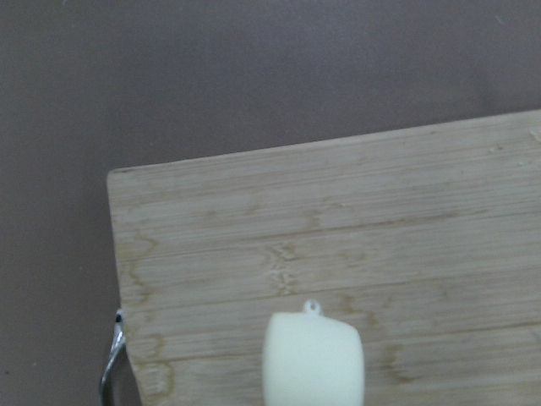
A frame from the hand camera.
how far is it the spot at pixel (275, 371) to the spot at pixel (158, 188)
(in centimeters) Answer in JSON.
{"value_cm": 9.1}
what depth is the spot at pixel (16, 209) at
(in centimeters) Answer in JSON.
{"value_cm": 19.8}
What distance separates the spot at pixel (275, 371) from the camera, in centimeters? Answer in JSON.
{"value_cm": 13.3}
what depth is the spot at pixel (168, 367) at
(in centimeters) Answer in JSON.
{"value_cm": 16.9}
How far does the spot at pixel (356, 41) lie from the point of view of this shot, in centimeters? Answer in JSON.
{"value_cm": 18.7}
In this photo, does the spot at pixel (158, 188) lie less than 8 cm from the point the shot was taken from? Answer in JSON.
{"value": false}
